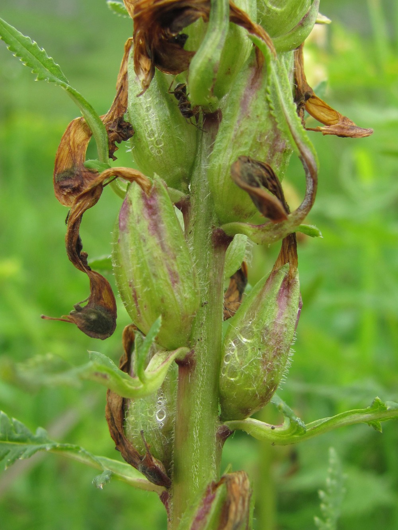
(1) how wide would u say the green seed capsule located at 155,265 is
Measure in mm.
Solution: 6 millimetres.
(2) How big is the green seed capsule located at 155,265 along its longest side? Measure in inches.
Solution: 0.6 inches.
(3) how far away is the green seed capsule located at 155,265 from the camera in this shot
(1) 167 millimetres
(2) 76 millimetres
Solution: (2) 76 millimetres
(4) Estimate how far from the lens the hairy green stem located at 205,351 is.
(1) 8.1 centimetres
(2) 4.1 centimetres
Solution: (1) 8.1 centimetres
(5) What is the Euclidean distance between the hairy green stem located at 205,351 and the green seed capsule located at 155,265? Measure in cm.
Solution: 1.0 centimetres.
